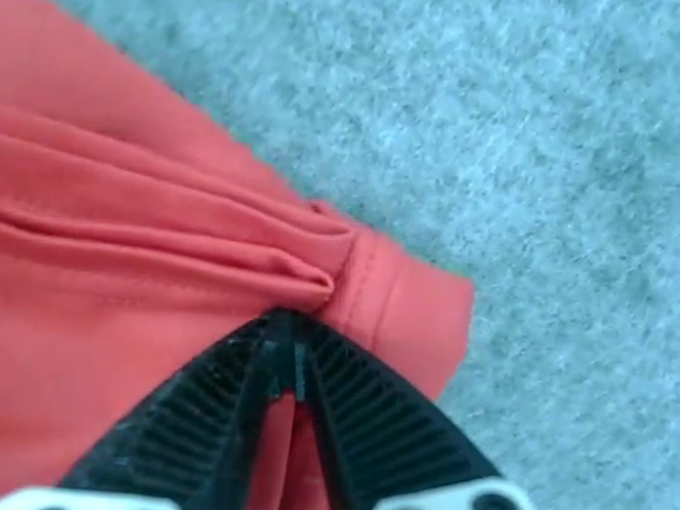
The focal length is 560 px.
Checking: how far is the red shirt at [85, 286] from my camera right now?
11.8cm
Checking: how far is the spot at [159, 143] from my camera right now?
11.3cm
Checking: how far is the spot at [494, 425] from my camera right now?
15.1cm
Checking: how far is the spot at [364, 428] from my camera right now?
9.5cm
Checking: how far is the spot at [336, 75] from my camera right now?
12.0cm
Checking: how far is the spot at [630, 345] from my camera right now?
15.4cm
